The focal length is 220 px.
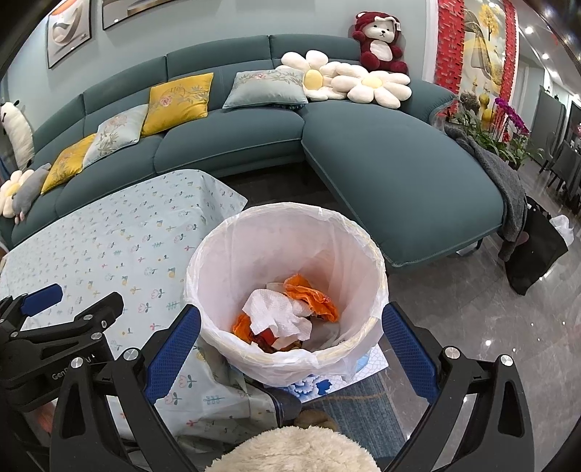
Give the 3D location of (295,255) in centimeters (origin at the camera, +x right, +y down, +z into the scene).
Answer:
(0.6, 2.0, 41.0)

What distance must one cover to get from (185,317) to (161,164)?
3.191 ft

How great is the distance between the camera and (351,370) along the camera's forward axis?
9.66 inches

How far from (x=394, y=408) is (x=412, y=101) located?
4.913ft

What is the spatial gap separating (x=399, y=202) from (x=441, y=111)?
105.1 centimetres

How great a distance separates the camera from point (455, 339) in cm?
59.9

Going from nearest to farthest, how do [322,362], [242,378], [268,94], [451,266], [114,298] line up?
[114,298]
[322,362]
[242,378]
[451,266]
[268,94]

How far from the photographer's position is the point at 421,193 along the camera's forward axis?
0.497 m

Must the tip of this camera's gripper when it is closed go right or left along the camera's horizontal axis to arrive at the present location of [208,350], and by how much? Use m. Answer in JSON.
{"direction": "left", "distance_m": 0.099}

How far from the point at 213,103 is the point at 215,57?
0.378 meters

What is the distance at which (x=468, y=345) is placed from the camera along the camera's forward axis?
0.575m

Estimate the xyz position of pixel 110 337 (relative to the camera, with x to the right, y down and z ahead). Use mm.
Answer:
(-259, 133, 222)

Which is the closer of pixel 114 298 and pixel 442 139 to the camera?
pixel 114 298

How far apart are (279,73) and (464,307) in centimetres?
143.6

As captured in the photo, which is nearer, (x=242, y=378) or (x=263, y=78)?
(x=242, y=378)

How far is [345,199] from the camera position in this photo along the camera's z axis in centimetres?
63.4

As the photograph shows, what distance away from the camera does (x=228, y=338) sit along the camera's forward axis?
0.673 ft

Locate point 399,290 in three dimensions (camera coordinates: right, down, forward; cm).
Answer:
(39.7, 16.9, 75.4)

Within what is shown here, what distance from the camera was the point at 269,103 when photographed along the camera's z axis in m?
0.960

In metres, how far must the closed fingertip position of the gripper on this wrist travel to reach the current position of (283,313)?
0.222

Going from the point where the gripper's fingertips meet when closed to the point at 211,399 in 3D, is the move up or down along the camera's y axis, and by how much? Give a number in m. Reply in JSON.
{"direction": "down", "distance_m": 0.132}

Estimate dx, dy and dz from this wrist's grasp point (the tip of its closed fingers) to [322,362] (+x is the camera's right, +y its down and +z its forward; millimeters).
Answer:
(28, 73, 59)

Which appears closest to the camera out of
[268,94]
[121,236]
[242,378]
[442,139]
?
[242,378]

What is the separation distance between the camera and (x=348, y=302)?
0.360m

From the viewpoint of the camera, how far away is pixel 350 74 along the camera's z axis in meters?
1.094

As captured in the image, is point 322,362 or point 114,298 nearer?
point 114,298

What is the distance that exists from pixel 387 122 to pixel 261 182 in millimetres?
745
